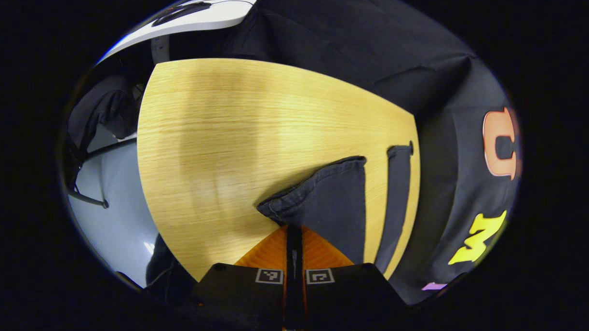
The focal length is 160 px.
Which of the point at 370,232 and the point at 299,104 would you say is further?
the point at 370,232

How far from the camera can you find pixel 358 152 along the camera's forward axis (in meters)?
0.231

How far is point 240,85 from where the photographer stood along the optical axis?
13.4cm

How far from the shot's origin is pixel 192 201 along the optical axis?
112 mm

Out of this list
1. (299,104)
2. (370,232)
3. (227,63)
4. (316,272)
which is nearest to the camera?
(316,272)

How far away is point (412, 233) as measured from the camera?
515 mm

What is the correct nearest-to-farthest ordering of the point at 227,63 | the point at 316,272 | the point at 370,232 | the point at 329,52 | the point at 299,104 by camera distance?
the point at 316,272
the point at 227,63
the point at 299,104
the point at 370,232
the point at 329,52

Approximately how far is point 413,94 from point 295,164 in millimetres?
695

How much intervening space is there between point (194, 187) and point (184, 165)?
23 millimetres

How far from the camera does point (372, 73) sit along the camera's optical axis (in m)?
0.514

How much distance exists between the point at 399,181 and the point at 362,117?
0.729 feet

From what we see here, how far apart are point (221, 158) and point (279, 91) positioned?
0.348 feet

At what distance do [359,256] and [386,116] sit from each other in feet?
1.143

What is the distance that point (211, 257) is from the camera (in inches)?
4.52

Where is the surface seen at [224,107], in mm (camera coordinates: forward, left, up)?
(128, 67, 63)

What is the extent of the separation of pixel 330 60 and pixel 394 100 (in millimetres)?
358

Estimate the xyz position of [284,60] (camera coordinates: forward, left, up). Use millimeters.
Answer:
(553, 47, 548)

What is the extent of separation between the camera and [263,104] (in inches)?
5.86

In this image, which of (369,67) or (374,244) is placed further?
(369,67)

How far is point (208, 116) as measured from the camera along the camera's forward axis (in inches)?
4.72

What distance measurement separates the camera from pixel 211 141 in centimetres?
12.2

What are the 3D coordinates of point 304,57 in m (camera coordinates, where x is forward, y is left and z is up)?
(0.519, -0.044, 0.537)
